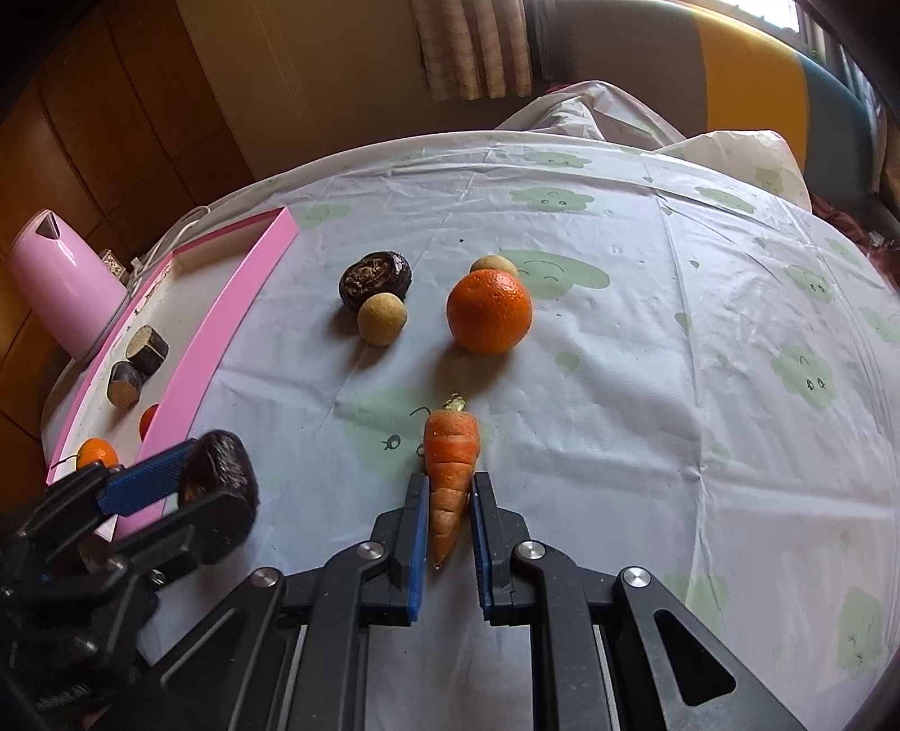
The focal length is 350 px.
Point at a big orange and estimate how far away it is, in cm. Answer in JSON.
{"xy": [489, 305], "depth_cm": 14.0}
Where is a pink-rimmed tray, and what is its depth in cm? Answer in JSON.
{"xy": [201, 290], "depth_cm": 26.3}
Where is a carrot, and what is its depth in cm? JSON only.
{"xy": [451, 440], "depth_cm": 12.2}
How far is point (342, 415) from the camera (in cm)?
15.9
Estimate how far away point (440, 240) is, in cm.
22.7
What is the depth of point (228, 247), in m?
0.28
